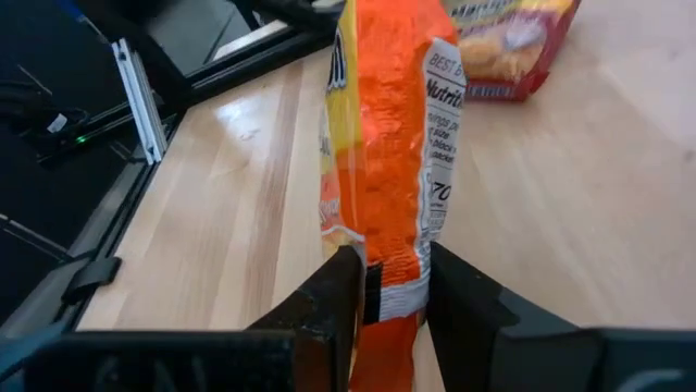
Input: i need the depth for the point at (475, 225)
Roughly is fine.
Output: Its depth is about 193 mm.
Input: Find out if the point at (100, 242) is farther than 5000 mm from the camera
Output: No.
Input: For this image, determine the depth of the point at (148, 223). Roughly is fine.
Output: Maybe 332 mm.
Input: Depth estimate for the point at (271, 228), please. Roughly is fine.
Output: Roughly 258 mm from the viewpoint.
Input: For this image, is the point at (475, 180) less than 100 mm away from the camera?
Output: No.
